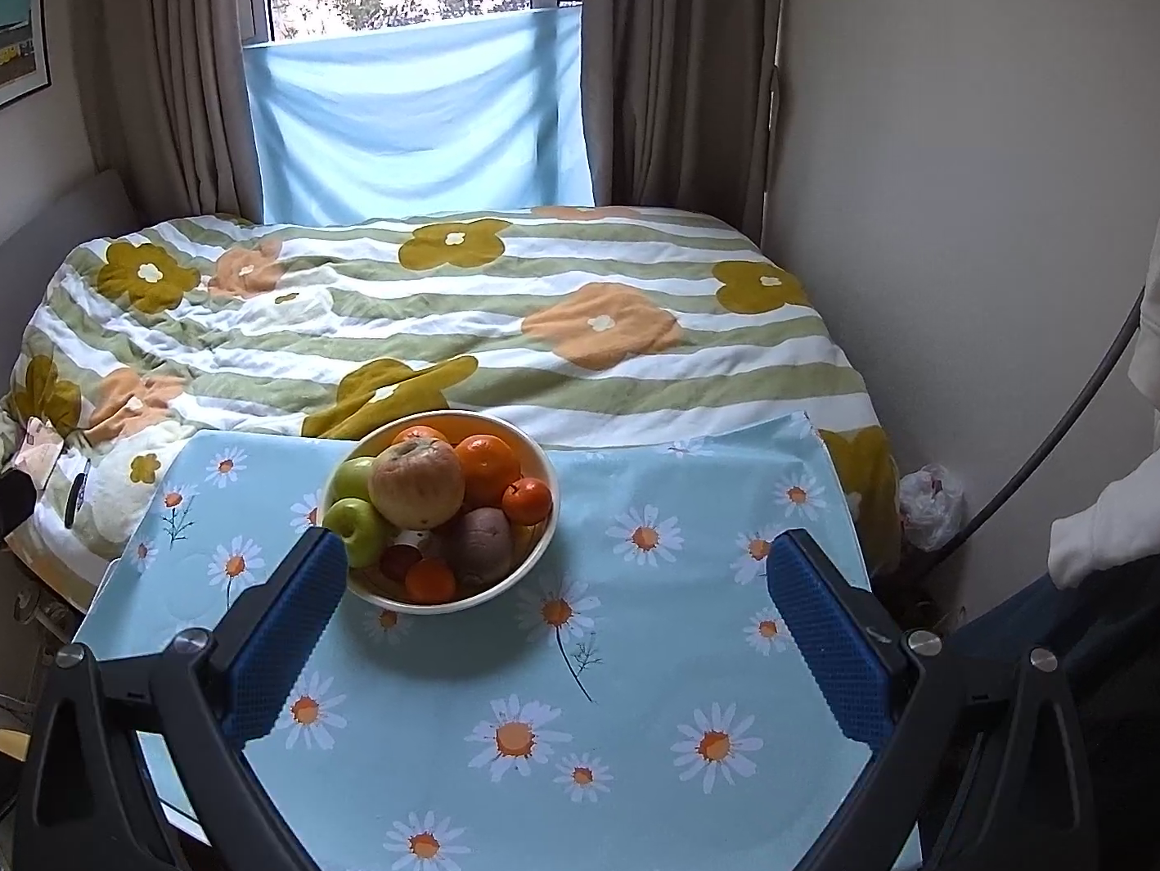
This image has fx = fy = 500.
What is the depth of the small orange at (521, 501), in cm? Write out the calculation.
True size ≈ 3.8 cm
Endpoints: (501, 501), (551, 501)
Size in the image = 551 − 501 = 50 px
Distance from the camera = focal length × true size / size in the image = 500 × 3.8 / 50 = 38.0 cm
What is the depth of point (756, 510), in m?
0.41
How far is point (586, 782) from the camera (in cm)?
25.1
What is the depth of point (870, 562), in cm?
68.1
